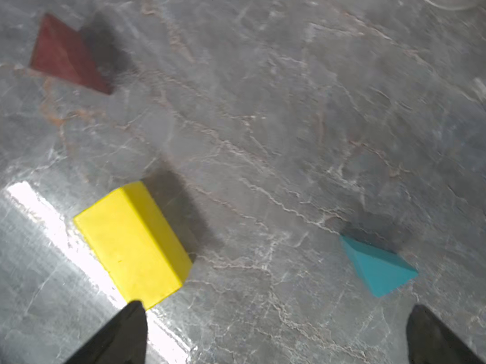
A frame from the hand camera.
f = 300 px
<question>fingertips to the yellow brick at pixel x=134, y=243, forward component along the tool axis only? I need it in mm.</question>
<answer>58mm or so.</answer>
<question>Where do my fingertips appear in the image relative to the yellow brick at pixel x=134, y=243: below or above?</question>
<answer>In the image, the fingertips are below the yellow brick at pixel x=134, y=243.</answer>
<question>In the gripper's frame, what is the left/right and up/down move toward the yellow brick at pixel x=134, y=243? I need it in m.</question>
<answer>Go 0.07m to the left and 0.02m down.</answer>
